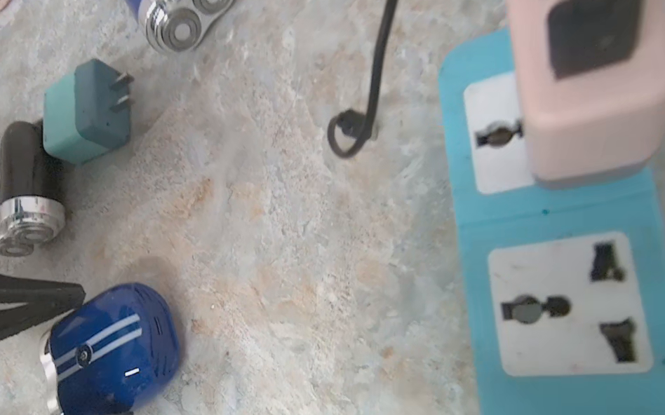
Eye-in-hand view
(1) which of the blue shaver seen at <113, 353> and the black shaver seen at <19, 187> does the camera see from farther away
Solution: The black shaver.
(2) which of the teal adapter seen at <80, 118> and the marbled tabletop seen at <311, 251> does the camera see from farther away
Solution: The teal adapter.
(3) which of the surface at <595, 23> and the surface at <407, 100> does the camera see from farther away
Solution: The surface at <407, 100>.
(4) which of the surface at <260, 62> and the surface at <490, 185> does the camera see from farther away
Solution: The surface at <260, 62>.
